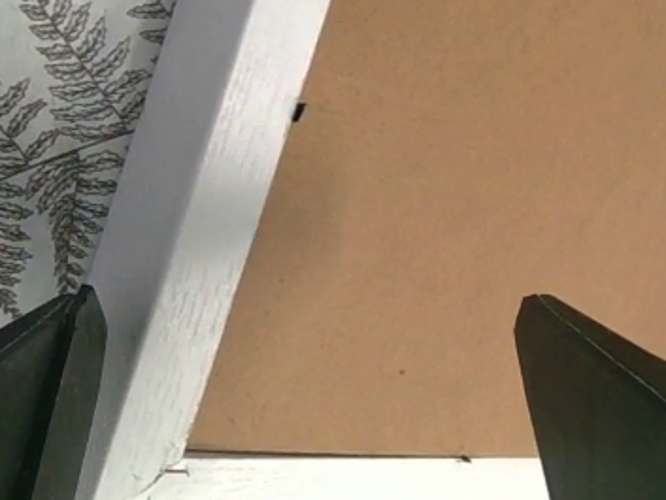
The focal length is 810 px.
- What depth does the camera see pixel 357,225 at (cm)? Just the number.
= 18.1
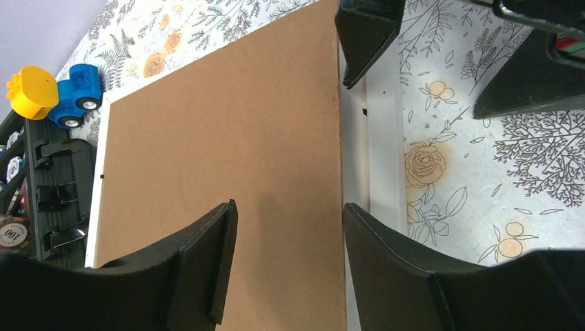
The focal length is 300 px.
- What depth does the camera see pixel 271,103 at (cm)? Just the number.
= 22.0
